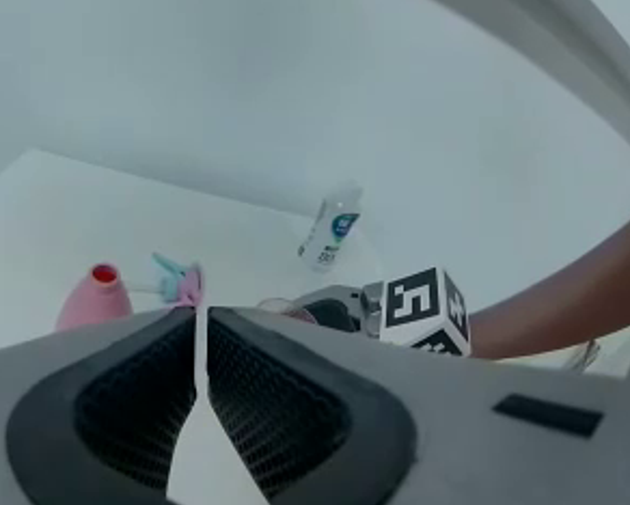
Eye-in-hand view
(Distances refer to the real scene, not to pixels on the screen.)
Straight-line distance, pixel (195, 253) to pixel (262, 72): thirty-nine centimetres.
Measured from the camera, pixel (186, 350) is ten centimetres away.
The camera is separated from pixel (262, 72) by fifty-nine centimetres.
The scene depth at pixel (16, 264) is thirty-two centimetres.
